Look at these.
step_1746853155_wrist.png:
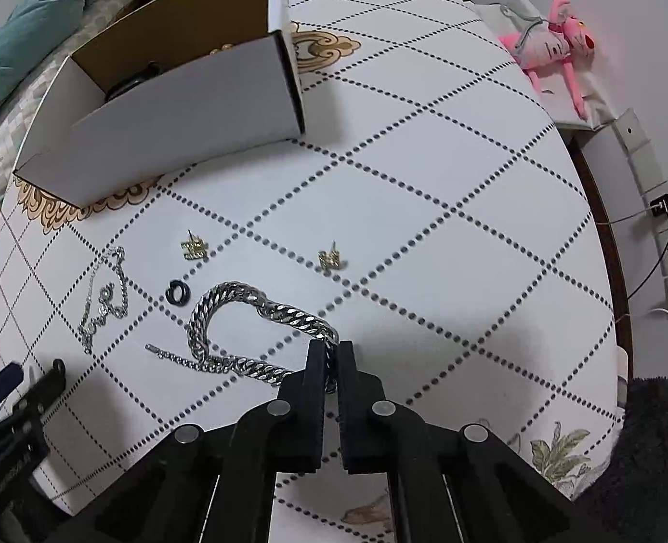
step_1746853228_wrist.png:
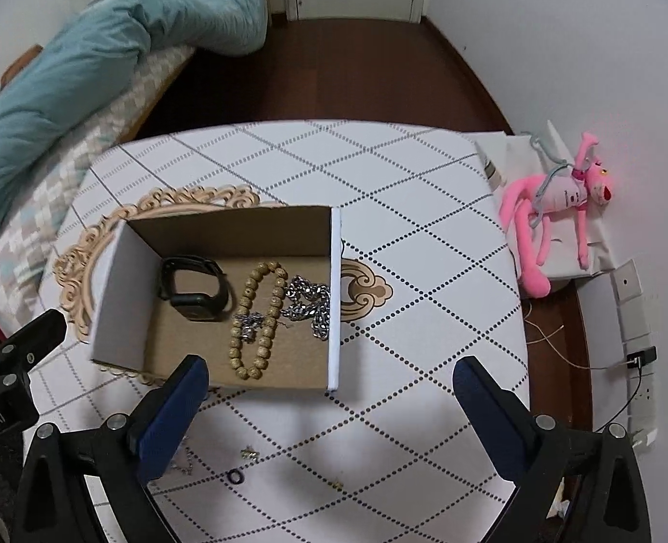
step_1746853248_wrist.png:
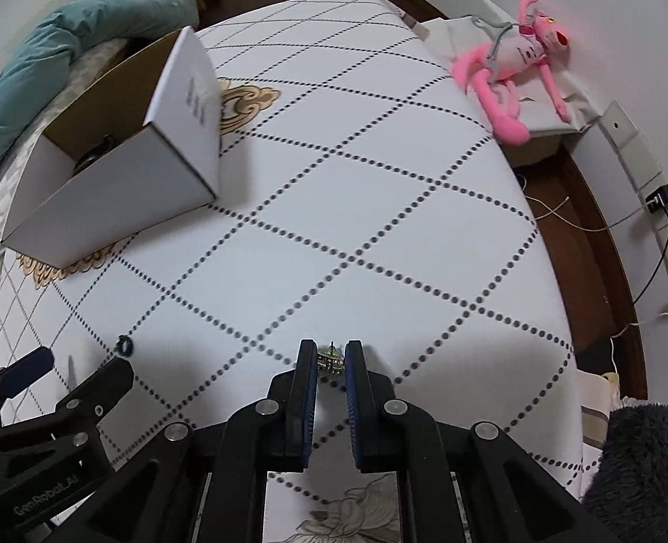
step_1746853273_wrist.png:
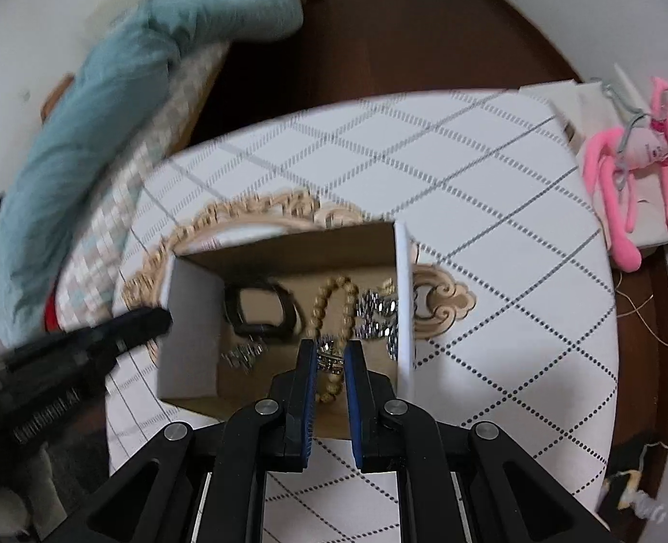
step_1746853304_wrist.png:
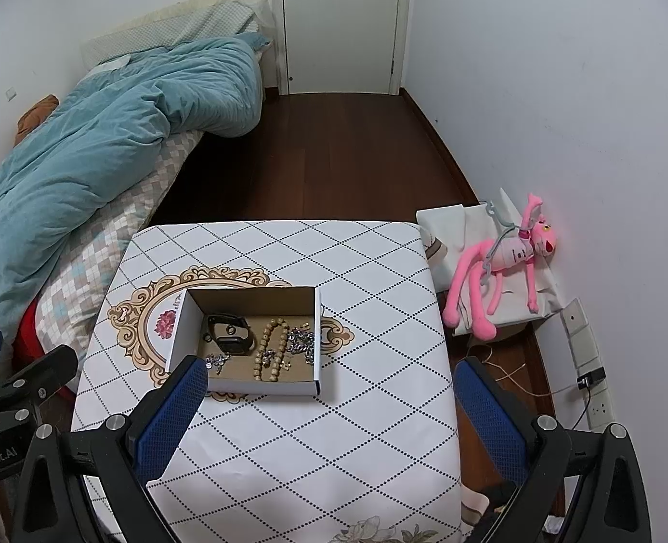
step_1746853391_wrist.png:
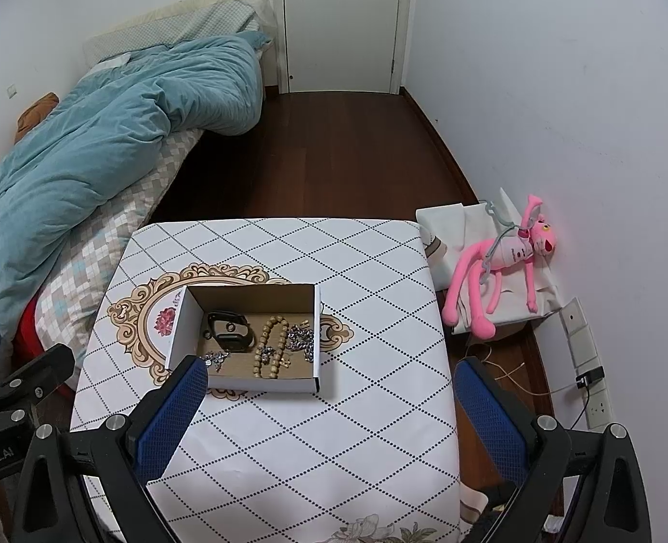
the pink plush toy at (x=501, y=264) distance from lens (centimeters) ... 74.5
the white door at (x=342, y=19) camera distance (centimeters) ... 148.6
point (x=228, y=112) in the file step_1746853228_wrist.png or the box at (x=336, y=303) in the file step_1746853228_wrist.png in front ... box at (x=336, y=303) in the file step_1746853228_wrist.png
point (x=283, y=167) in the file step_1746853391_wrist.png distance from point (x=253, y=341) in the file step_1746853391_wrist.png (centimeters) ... 113.4
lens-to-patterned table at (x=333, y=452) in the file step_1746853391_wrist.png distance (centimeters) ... 30.7
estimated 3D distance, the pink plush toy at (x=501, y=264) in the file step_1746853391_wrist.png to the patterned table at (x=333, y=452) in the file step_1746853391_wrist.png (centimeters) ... 68.6
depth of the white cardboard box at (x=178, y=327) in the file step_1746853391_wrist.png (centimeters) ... 32.6
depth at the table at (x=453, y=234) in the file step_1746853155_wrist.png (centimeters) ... 13.6
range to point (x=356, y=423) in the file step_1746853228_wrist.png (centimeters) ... 20.5
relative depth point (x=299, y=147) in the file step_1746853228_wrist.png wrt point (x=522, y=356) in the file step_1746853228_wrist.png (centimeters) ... 9.8
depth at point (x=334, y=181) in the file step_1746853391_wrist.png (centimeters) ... 129.6
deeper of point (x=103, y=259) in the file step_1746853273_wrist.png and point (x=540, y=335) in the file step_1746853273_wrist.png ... point (x=103, y=259) in the file step_1746853273_wrist.png
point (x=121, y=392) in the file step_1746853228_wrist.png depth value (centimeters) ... 20.7
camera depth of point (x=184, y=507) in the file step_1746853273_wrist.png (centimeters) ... 4.4
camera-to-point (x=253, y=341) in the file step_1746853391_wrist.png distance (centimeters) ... 38.8
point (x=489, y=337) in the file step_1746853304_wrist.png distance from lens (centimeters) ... 60.2
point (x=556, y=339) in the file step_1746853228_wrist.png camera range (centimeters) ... 63.7
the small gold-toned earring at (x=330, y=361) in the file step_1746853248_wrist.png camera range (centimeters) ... 12.8
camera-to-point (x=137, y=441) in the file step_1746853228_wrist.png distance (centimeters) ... 5.3
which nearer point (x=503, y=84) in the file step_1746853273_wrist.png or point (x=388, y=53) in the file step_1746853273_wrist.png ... point (x=503, y=84) in the file step_1746853273_wrist.png
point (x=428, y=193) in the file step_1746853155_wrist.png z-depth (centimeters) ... 14.1
